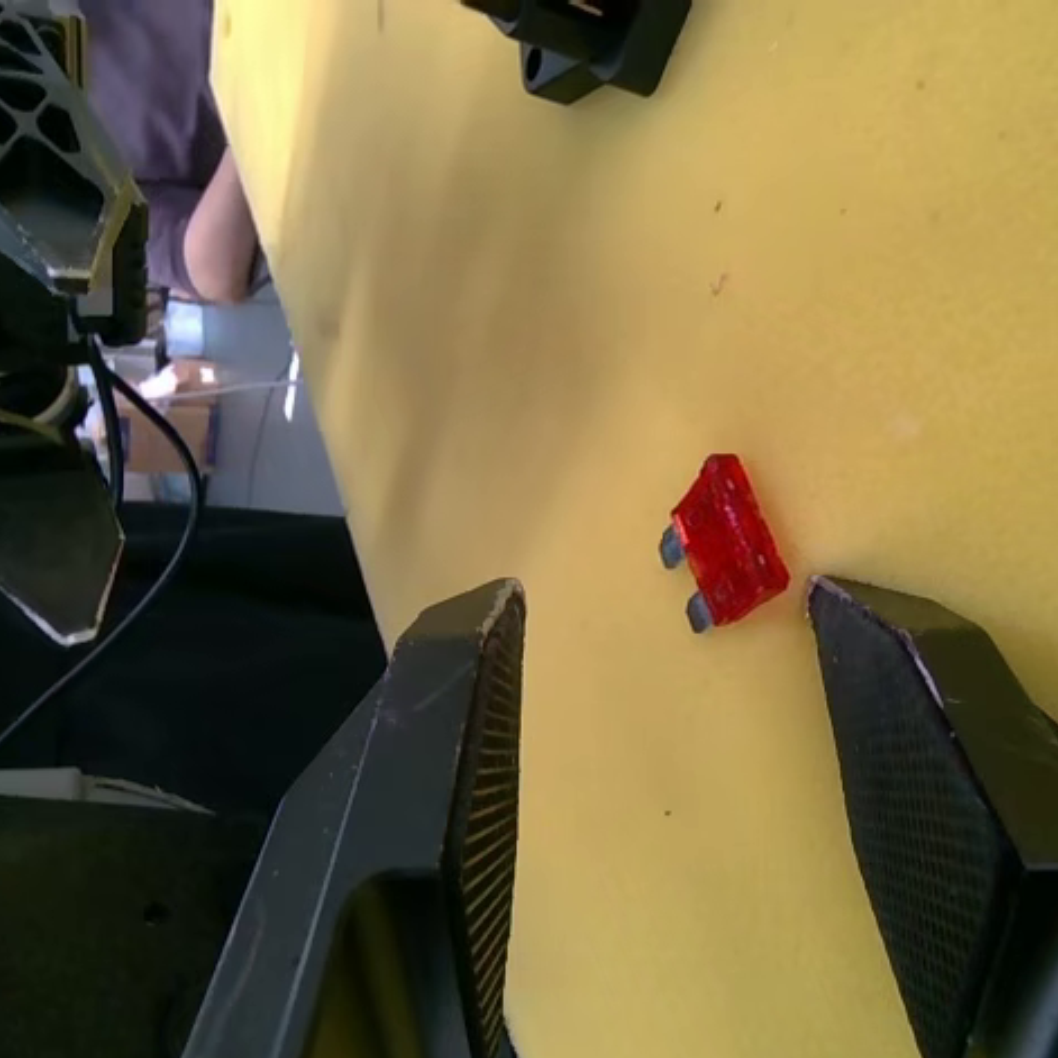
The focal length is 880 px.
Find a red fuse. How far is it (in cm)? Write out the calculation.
Location: (728, 540)
Edge pixels: (691, 486), (745, 614)
Size in the image = √((745 - 691)² + (614 - 486)²) = 139 px
Real size ≈ 1.9 cm
Distance = focal length · real size / size in the image = 880 · 1.9 / 139 = 12.0 cm
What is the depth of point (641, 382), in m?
0.14
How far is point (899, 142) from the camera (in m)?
0.10
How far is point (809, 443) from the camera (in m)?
0.11
